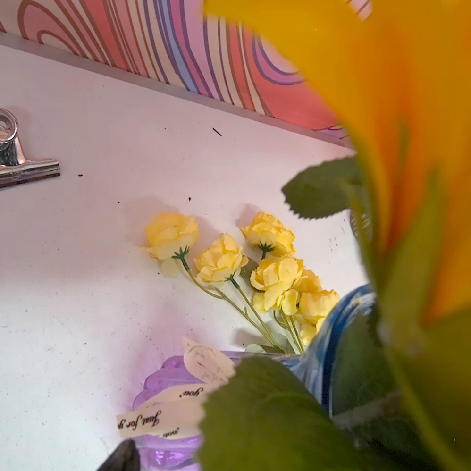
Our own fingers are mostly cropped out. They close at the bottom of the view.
For the TCP to reach the silver binder clip, what translation is needed in the TCP frame (metres)?
left 0.193m / up 0.044m / forward 0.216m

